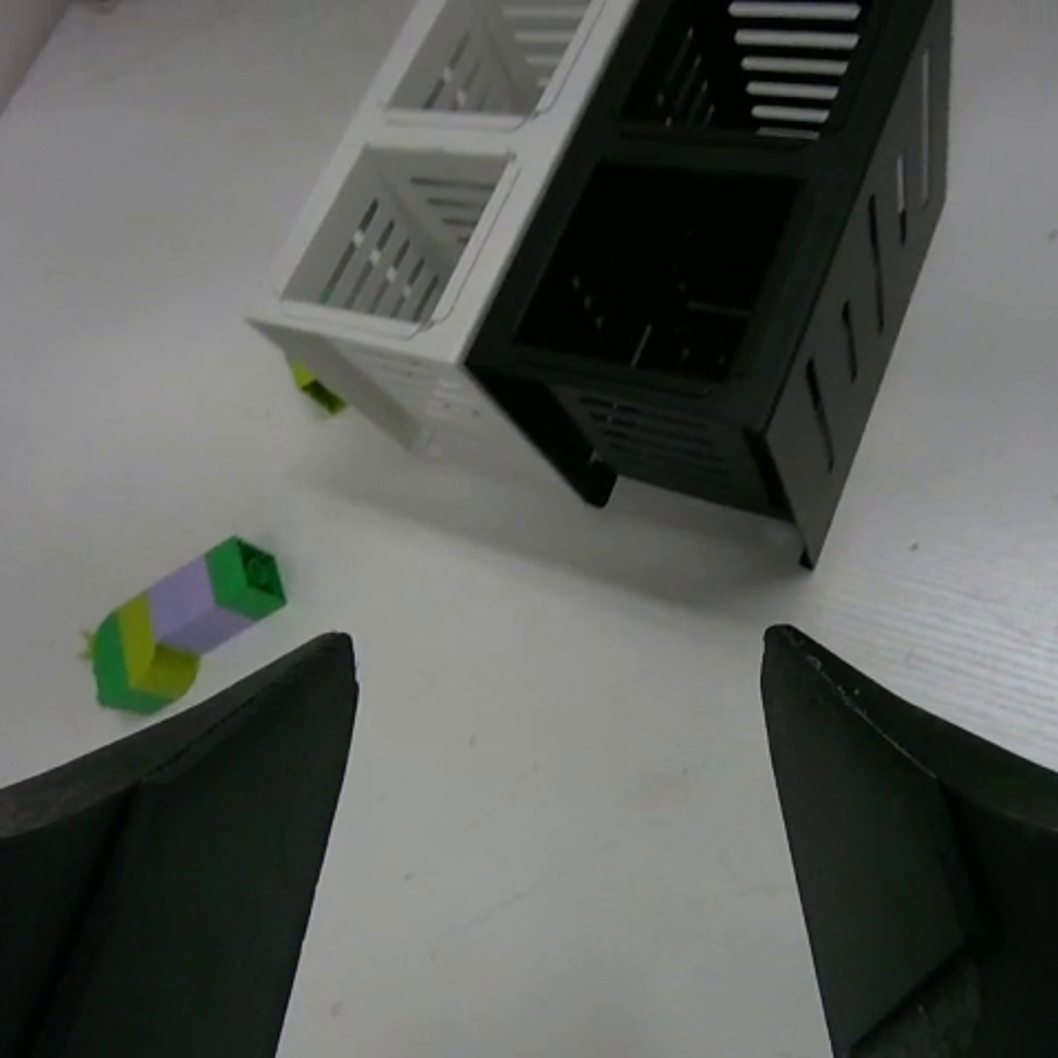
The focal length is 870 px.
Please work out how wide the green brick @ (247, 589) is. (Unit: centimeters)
3.3 cm wide.
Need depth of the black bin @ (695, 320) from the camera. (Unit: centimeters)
37.2 cm or so.
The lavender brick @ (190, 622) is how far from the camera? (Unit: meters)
It's about 0.427 m away.
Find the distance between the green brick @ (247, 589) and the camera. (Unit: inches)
About 16.7 in.
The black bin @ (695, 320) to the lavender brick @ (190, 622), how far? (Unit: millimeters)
Close to 282 mm.
